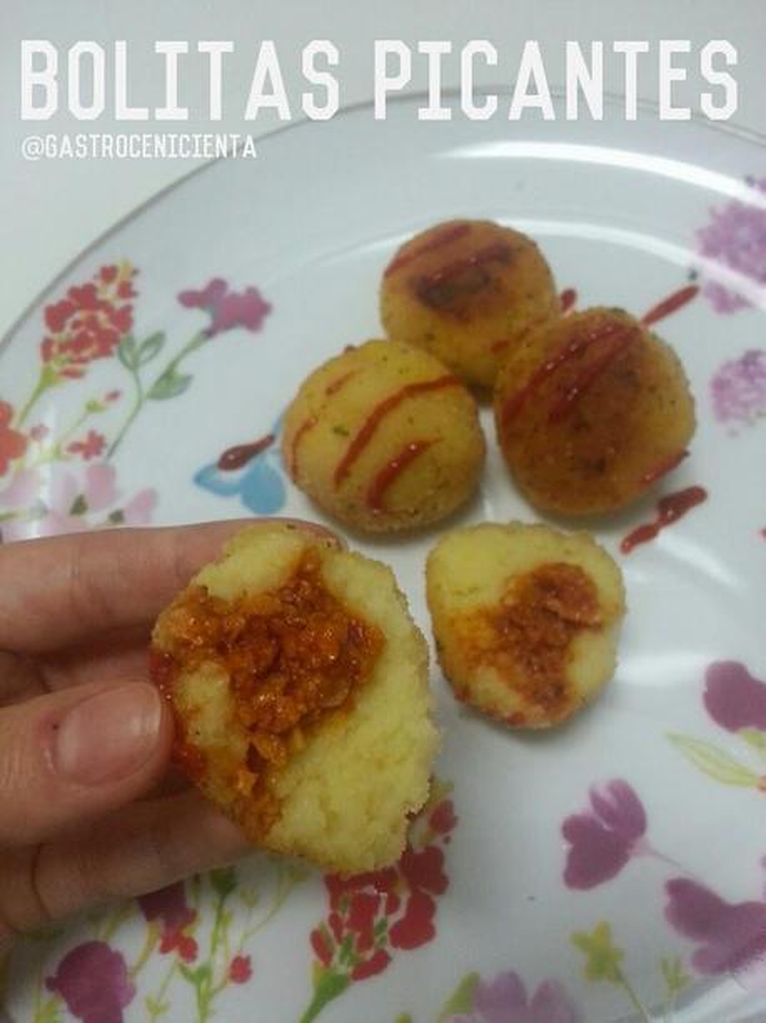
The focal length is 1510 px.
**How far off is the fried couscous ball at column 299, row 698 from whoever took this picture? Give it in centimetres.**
17.1 cm

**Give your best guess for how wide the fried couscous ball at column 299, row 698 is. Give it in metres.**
0.030 m

